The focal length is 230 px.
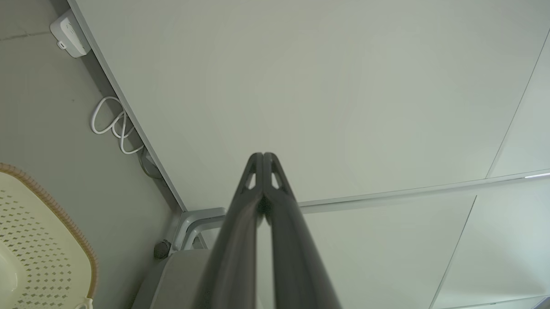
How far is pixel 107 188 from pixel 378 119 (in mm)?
832

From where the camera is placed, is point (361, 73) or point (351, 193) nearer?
point (361, 73)

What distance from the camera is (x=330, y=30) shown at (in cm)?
54.5

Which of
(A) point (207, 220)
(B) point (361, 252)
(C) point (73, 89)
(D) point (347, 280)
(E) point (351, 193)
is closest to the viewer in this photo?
(C) point (73, 89)

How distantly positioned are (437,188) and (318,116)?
0.57m

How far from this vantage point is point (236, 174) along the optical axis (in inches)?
31.90

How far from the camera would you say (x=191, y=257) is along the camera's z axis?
0.70m

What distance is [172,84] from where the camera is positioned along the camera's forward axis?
0.61 m

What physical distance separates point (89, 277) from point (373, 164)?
0.81 meters

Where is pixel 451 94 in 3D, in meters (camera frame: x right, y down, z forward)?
(0.516, -0.174, 0.647)

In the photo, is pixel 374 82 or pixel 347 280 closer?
pixel 374 82

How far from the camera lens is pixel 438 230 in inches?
39.71

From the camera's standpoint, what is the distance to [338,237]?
1.04 metres

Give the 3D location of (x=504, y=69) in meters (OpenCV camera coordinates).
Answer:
(0.642, -0.236, 0.601)

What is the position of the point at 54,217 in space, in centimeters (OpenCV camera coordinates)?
(-35.7, 10.4, 34.3)

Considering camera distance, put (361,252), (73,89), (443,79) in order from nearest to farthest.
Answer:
(73,89) < (443,79) < (361,252)

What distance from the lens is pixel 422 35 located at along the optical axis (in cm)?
55.3

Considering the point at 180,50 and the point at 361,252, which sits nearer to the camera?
the point at 180,50

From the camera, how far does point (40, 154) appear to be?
1.496 feet

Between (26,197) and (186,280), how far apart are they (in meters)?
0.44

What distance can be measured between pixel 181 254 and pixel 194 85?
0.52 meters

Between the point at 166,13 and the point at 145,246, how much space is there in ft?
2.39

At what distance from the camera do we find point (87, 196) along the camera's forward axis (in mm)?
564
